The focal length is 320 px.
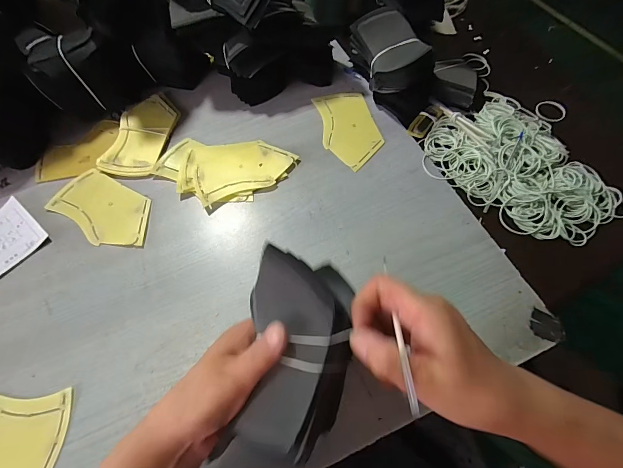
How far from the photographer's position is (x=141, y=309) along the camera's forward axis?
35.7cm

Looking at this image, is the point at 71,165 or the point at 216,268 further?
the point at 71,165

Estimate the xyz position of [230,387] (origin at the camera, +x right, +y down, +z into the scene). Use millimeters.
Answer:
(-58, 109, 229)

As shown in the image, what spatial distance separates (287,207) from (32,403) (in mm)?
326

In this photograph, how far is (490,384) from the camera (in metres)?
0.200

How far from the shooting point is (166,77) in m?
0.506

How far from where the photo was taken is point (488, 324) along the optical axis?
334 mm

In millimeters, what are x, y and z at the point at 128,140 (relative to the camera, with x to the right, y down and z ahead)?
(-258, -131, 456)

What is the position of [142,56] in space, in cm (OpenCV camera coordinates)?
(-25.1, -26.2, 47.8)

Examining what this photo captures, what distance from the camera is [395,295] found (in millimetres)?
223

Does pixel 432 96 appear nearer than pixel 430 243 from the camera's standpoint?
No

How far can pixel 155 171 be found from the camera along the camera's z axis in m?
0.438

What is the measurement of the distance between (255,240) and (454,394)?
260mm

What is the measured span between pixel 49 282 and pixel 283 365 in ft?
1.043

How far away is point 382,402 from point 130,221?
1.160 ft

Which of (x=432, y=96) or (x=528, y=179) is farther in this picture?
(x=432, y=96)

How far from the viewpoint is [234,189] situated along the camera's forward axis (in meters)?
0.420

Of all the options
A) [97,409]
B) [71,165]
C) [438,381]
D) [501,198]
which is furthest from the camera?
[71,165]

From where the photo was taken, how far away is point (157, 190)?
1.408ft

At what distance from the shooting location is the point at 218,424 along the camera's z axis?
9.18 inches

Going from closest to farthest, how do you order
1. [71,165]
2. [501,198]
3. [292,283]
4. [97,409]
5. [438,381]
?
[438,381] < [292,283] < [97,409] < [501,198] < [71,165]

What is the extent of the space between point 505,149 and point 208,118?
420mm

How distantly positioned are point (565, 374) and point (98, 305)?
149.2 cm
